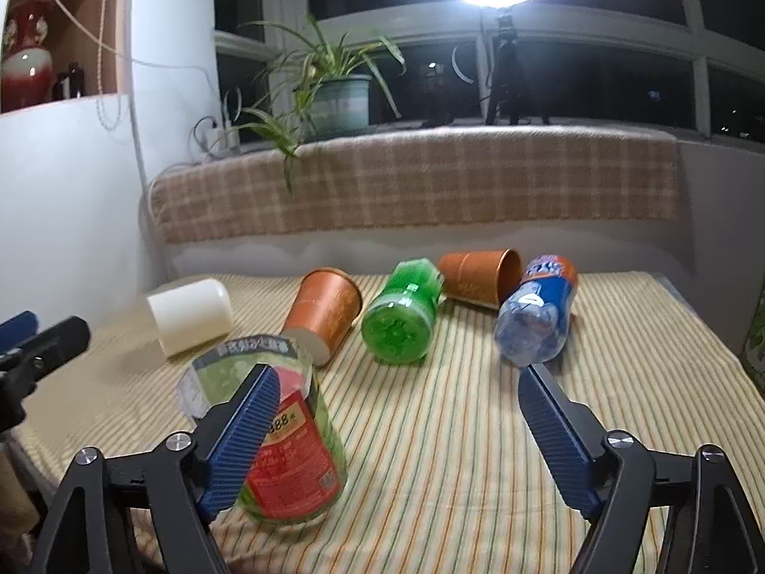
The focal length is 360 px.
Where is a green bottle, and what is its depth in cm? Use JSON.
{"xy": [404, 312], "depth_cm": 30.2}
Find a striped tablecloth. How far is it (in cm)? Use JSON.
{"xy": [436, 438], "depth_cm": 23.9}
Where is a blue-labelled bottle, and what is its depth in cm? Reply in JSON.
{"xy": [537, 315], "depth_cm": 26.8}
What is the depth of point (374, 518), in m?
0.180
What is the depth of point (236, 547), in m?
0.154
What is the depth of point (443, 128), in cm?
47.4
